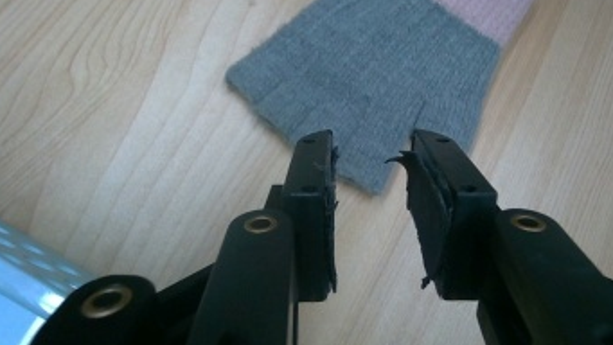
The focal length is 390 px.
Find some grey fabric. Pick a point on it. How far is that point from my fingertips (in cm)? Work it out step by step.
Where the fingertips would meet: at (364, 153), depth ~ 10.8 cm
Grey fabric: at (374, 69), depth ~ 19.9 cm
Ahead = object depth - fingertip depth = 19.9 - 10.8 = 9.1 cm
Right of the fingertips ~ 0.9 cm
Down from the fingertips ~ -4.7 cm
Distance = sqrt(ahead**2 + right**2 + down**2) = sqrt(9.1**2 + 0.9**2 + (-4.7)**2) = 10.3 cm
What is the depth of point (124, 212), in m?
0.165
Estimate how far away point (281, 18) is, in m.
0.205
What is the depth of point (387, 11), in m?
0.212
